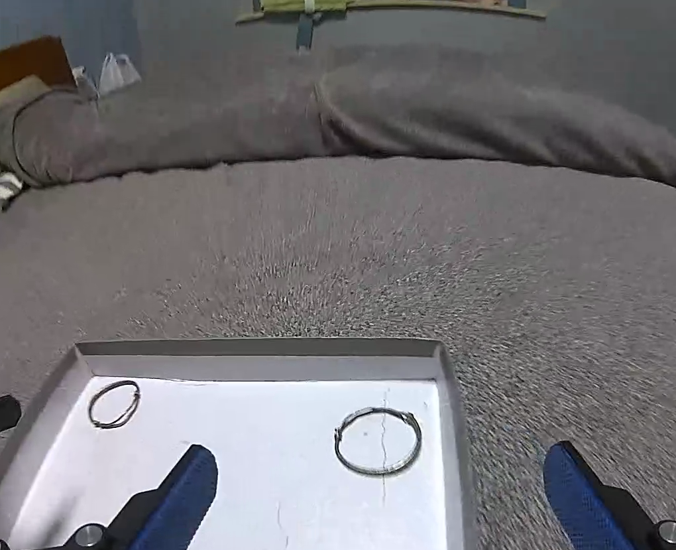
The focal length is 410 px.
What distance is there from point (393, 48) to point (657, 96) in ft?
5.835

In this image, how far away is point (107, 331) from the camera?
357 mm

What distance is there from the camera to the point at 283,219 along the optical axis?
0.493 meters

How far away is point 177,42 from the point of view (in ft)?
6.631

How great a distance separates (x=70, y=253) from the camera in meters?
0.529

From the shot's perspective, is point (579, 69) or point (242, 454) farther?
point (579, 69)

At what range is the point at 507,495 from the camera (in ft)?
0.586

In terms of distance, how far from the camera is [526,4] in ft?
5.393

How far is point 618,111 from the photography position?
1.931 feet

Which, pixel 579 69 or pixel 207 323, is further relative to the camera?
pixel 579 69

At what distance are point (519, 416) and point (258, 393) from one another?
172 mm

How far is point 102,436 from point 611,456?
1.124 ft

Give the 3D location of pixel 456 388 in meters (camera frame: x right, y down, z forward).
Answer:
(0.063, 0.060, 0.206)

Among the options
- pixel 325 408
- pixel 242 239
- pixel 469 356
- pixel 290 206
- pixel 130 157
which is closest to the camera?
pixel 325 408

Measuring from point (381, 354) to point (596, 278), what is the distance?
0.768ft

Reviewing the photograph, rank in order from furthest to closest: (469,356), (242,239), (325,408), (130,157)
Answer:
(130,157) → (242,239) → (469,356) → (325,408)

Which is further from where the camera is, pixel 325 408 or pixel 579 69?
pixel 579 69

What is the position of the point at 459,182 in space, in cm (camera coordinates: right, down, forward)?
(16.4, -13.1, 53.6)

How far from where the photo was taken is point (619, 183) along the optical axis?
0.516 meters

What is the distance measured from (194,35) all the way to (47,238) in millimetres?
1960

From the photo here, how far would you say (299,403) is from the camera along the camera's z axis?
0.835 ft

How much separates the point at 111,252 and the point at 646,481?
61.7 cm

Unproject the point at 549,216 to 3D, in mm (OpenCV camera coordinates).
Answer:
(249, -77, 440)
